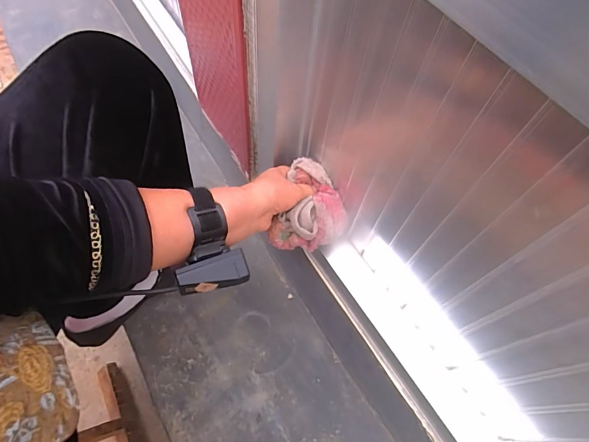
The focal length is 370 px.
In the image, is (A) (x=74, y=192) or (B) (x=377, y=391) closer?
(A) (x=74, y=192)

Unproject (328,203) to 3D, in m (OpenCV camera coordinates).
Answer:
(0.044, -0.022, 0.472)

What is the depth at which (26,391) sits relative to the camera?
0.894ft

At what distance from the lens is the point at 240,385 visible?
597mm

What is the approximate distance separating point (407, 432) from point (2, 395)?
0.525 metres

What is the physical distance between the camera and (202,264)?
1.187 feet

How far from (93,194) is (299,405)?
1.491 feet

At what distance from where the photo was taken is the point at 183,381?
59.8 centimetres

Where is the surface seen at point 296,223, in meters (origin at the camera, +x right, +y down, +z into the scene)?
(0.003, 0.003, 0.432)

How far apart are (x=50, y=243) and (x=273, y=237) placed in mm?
232

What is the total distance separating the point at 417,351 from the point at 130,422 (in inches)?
20.05

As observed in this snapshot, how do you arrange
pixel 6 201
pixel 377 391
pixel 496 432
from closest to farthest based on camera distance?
pixel 6 201, pixel 496 432, pixel 377 391

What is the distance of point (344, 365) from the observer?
61.4 centimetres

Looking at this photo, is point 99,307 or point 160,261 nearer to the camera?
point 160,261

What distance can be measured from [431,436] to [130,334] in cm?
48.1

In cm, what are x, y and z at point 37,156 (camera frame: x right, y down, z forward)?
(-21.9, -5.5, 31.5)

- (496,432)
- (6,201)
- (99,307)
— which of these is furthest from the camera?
(99,307)

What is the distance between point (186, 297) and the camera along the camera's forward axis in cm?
65.6

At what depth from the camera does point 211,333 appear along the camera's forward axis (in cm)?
63.1

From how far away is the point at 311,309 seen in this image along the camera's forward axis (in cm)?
65.2

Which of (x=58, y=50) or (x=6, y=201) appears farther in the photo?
(x=58, y=50)

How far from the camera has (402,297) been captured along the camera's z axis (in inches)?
18.88

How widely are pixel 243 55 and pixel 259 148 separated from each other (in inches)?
5.86
